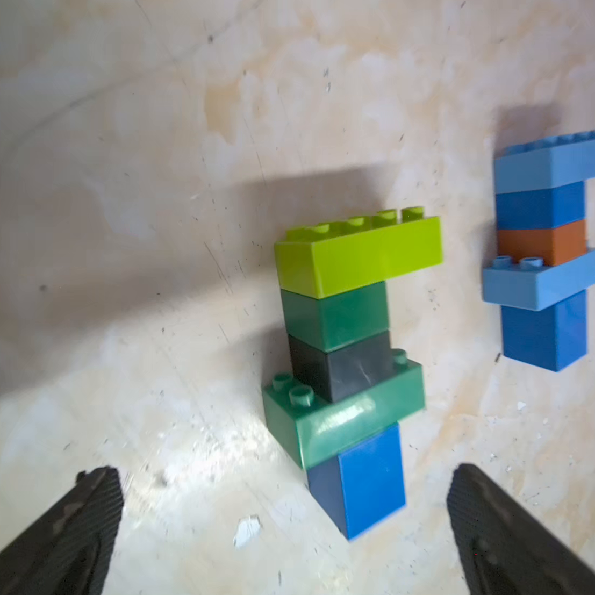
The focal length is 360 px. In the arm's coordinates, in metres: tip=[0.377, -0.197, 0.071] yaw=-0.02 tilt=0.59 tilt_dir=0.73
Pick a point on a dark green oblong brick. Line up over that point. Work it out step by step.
Dark green oblong brick: pixel (335, 320)
Going straight down, the gripper lands at: (218, 407)
Gap right in the picture ~ 0.036 m
Gap up in the picture ~ 0.035 m
Picture right, in the arm's axes = (cos(yaw), sin(yaw)) = (cos(-0.02), sin(-0.02)) = (1.000, -0.020)
Picture up, in the arm's axes = (-sin(yaw), cos(yaw)) = (0.020, 1.000)
Move = gap right * picture right + gap up * picture up = 0.036 * (1.000, -0.020) + 0.035 * (0.020, 1.000) = (0.037, 0.034) m
New position = tip + move = (0.377, -0.197) + (0.037, 0.034) = (0.414, -0.163) m
Length of the move = sqrt(0.037**2 + 0.034**2) = 0.050 m
Lined up to begin with (within 0.02 m)? 0.050 >= 0.02, so no
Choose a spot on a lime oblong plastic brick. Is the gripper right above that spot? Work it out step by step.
Lime oblong plastic brick: pixel (335, 258)
Going straight down, the gripper lands at: (218, 407)
Gap right in the picture ~ 0.035 m
Gap up in the picture ~ 0.057 m
Picture right, in the arm's axes = (cos(yaw), sin(yaw)) = (cos(-0.02), sin(-0.02)) = (1.000, -0.020)
Picture up, in the arm's axes = (-sin(yaw), cos(yaw)) = (0.020, 1.000)
Move = gap right * picture right + gap up * picture up = 0.035 * (1.000, -0.020) + 0.057 * (0.020, 1.000) = (0.036, 0.056) m
New position = tip + move = (0.377, -0.197) + (0.036, 0.056) = (0.413, -0.141) m
Length of the move = sqrt(0.036**2 + 0.056**2) = 0.067 m
Lined up (within 0.02 m)? 0.067 >= 0.02, so no
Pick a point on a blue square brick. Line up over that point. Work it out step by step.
Blue square brick: pixel (539, 208)
Going straight down, the gripper lands at: (218, 407)
Gap right in the picture ~ 0.168 m
Gap up in the picture ~ 0.079 m
Picture right, in the arm's axes = (cos(yaw), sin(yaw)) = (cos(-0.02), sin(-0.02)) = (1.000, -0.020)
Picture up, in the arm's axes = (-sin(yaw), cos(yaw)) = (0.020, 1.000)
Move = gap right * picture right + gap up * picture up = 0.168 * (1.000, -0.020) + 0.079 * (0.020, 1.000) = (0.170, 0.076) m
New position = tip + move = (0.377, -0.197) + (0.170, 0.076) = (0.547, -0.121) m
Length of the move = sqrt(0.170**2 + 0.076**2) = 0.186 m
Lined up to begin with (within 0.02 m)? 0.186 >= 0.02, so no
